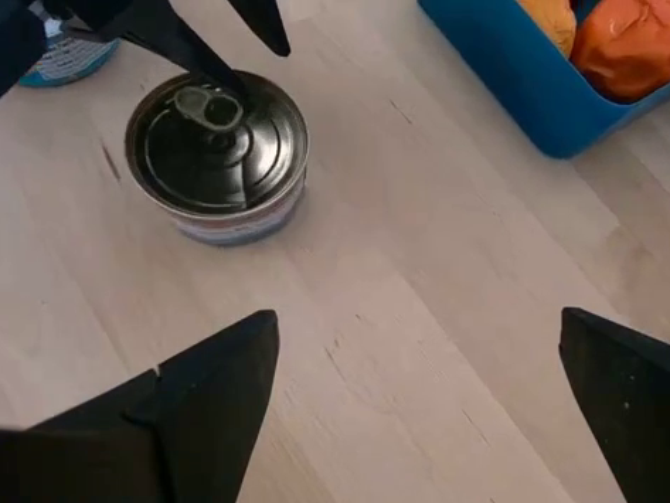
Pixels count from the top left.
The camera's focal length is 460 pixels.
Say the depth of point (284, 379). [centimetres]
23.1cm
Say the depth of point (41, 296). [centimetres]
24.1cm
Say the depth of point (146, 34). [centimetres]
19.5cm
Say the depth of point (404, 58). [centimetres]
31.3cm
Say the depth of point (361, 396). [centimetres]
23.0cm
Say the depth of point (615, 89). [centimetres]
27.4cm
